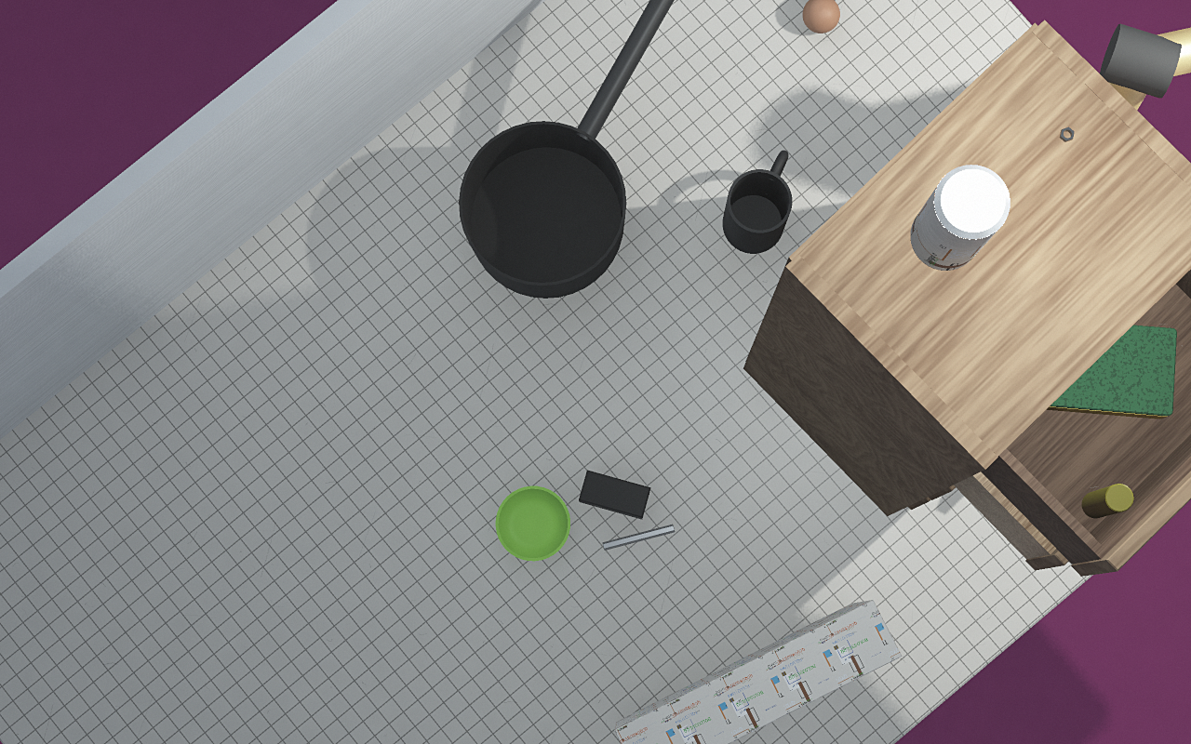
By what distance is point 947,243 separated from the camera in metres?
1.487

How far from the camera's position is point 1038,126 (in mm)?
1598

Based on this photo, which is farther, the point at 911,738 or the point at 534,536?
the point at 911,738

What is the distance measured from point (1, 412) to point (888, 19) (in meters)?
1.011

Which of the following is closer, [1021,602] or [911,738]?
[1021,602]

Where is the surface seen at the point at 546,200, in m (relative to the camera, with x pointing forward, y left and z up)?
(2.206, 0.052, 0.181)

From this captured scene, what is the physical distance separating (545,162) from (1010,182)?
0.725 meters

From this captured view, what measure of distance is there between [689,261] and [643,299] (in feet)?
0.209

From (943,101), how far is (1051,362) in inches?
27.60

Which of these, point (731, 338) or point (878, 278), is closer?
point (878, 278)

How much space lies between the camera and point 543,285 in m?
2.105

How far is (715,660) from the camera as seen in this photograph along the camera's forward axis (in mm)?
2146

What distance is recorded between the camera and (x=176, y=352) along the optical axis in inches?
86.45

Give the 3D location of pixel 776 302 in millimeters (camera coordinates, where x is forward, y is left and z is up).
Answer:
(1735, -150, 58)

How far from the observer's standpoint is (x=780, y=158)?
2.113 metres

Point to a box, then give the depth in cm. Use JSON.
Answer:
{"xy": [768, 682], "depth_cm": 195.0}

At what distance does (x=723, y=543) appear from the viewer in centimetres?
216.1

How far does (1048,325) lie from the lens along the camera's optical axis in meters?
1.578
